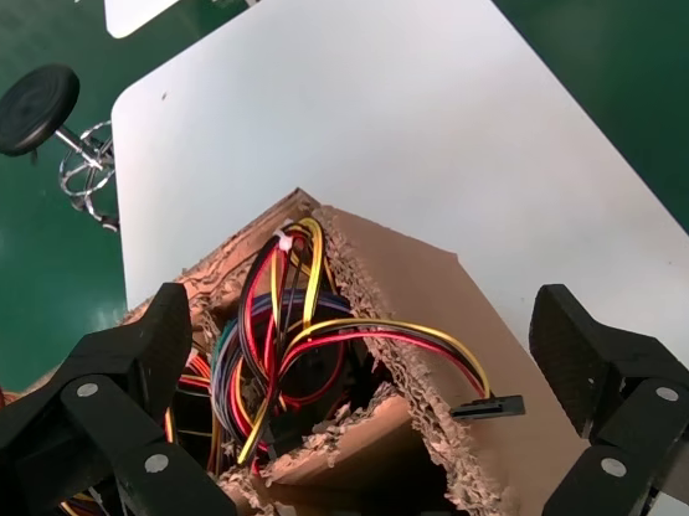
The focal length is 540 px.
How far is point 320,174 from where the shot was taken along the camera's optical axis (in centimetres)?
68.7

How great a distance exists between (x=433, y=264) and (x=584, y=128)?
336 millimetres

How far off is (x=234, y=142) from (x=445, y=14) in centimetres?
33.5

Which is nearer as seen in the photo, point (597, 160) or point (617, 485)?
point (617, 485)

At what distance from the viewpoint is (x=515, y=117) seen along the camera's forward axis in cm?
61.1

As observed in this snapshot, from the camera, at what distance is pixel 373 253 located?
0.892 feet

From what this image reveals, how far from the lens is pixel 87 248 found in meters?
1.99

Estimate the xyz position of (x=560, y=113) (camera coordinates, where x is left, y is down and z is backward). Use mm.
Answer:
(-231, -155, -587)

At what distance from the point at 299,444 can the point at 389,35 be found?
2.122ft

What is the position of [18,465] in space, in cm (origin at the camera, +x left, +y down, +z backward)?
(5.8, 3.7, -9.3)

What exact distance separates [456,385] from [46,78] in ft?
5.97

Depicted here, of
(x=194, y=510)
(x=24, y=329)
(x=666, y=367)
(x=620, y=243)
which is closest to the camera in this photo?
(x=194, y=510)

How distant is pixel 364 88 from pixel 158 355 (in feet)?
2.14

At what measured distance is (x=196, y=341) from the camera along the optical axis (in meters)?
0.30

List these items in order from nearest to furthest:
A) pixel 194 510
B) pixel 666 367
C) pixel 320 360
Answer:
pixel 194 510, pixel 666 367, pixel 320 360

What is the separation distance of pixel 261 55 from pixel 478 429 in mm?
753

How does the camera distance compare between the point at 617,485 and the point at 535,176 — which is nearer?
the point at 617,485

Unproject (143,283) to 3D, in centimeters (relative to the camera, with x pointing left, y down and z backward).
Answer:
(26.7, 3.4, -70.9)

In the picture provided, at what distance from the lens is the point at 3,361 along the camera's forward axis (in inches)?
73.06

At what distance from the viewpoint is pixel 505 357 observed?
0.987ft

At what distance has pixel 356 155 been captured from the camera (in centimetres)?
68.1

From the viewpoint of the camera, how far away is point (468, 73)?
0.67 metres
